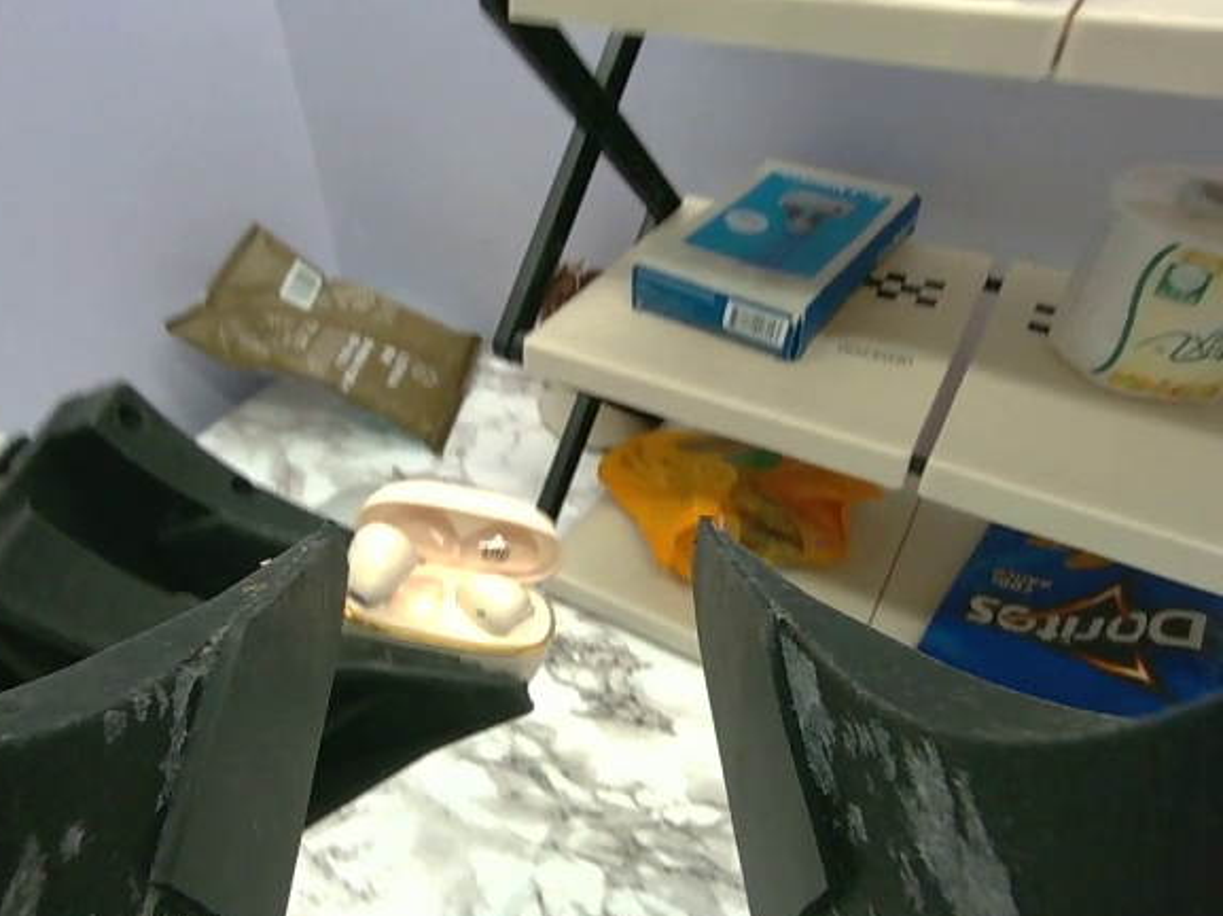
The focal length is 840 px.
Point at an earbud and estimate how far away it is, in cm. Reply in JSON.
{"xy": [490, 599], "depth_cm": 20.0}
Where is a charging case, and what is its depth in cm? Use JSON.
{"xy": [467, 533], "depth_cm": 21.0}
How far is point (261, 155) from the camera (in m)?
0.845
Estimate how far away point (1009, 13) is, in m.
0.286
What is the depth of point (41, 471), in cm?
18.5
